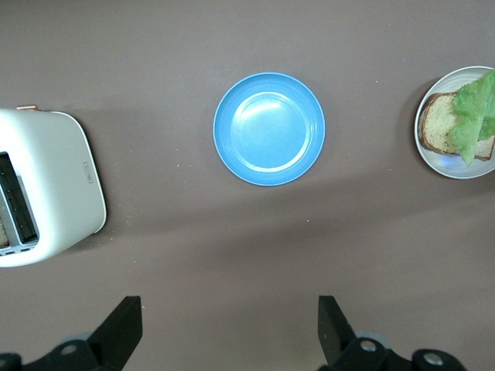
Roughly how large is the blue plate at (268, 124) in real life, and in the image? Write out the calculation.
True size ≈ 20.0 cm
Opposite edges: (269, 73), (269, 185)
Size in the image = 185 - 73 = 112 px
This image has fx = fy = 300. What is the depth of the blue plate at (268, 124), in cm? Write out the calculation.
Depth = focal length × true size / size in the image = 300 × 20.0 / 112 = 53.6 cm
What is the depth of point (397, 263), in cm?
60.7
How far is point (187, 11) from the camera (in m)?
0.518
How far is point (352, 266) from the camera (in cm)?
60.6
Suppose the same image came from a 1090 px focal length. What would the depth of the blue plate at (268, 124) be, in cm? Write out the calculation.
Depth = focal length × true size / size in the image = 1090 × 20.0 / 112 = 194.6 cm
